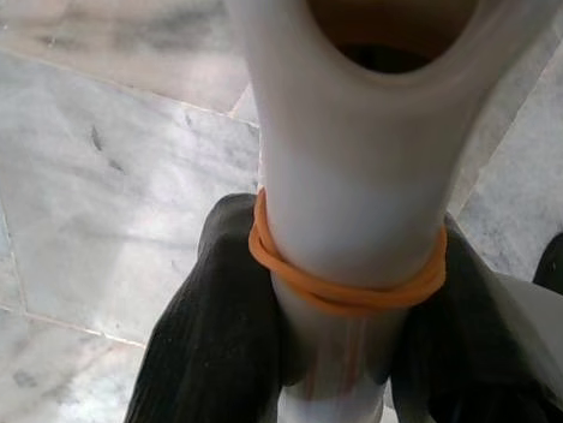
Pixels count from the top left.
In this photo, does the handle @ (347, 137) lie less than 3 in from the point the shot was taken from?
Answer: Yes
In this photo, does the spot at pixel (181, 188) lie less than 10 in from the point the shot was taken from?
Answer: No
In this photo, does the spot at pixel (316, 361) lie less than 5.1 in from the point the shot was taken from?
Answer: Yes
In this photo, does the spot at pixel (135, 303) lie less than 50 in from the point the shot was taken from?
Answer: Yes
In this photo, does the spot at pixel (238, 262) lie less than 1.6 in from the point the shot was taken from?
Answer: No
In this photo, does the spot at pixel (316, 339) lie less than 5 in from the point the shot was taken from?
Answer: Yes
